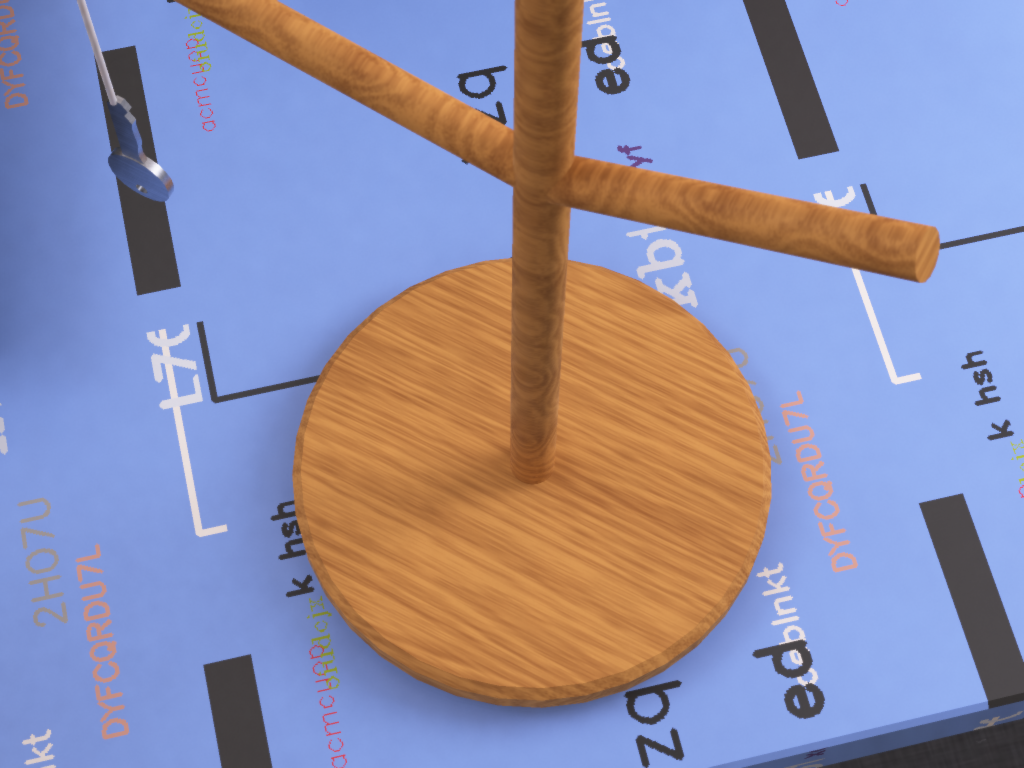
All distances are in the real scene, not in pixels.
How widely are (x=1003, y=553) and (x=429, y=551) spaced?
0.183 m

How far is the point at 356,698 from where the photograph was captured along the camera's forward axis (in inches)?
23.93

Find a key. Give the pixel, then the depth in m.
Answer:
[134, 158], 0.578 m

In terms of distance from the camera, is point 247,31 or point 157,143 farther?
point 157,143

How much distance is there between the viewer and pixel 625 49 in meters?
0.710

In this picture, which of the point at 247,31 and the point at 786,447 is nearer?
the point at 247,31

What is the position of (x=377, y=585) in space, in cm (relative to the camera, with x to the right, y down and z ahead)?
(-4.2, 6.2, 60.9)

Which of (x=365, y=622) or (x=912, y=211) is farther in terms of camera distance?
(x=912, y=211)

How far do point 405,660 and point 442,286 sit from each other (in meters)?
0.128

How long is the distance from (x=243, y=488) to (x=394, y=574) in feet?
0.205

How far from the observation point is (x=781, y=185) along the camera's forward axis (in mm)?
686

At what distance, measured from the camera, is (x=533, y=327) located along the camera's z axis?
20.60 inches

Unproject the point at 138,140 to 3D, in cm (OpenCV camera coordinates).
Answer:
(-10.8, -7.0, 56.8)

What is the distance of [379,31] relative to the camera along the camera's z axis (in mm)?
713

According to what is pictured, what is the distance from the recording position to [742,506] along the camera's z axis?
62.0 cm

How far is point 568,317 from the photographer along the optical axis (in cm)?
64.8

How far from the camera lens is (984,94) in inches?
27.66

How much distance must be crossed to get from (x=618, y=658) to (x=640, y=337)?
109 mm
